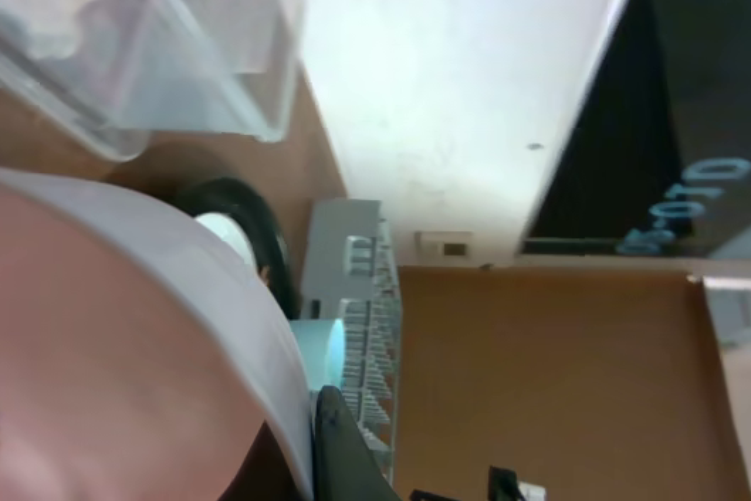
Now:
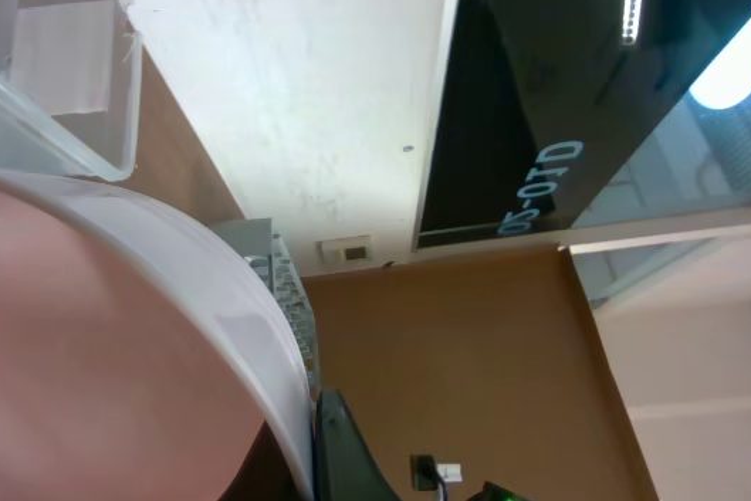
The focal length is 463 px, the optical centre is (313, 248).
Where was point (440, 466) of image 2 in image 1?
[523, 485]
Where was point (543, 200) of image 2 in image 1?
[680, 222]
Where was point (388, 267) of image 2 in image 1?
[486, 269]
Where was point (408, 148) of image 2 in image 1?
[535, 146]
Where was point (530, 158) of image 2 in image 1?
[674, 172]
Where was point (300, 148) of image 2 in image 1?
[419, 133]
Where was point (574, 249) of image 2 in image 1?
[708, 282]
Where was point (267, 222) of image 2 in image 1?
[376, 204]
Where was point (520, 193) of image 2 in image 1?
[653, 210]
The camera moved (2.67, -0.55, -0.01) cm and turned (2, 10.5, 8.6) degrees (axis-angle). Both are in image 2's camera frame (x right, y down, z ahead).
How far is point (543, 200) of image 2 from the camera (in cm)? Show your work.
In image 1: (680, 222)
Lens distortion: small
Corrected for the turn = (680, 222) rotated by (-2, -10.5, -8.6) degrees = (552, 198)
Shift in x = 552 − 543 = 9 px, too small to triangulate
Depth by eye ≈ 100.9 cm
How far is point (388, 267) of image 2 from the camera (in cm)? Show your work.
In image 1: (486, 269)
Lens distortion: small
Corrected for the turn = (486, 269) rotated by (-2, -10.5, -8.6) degrees = (397, 265)
Shift in x = 397 − 388 = 9 px, too small to triangulate
Depth by eye ≈ 124.7 cm
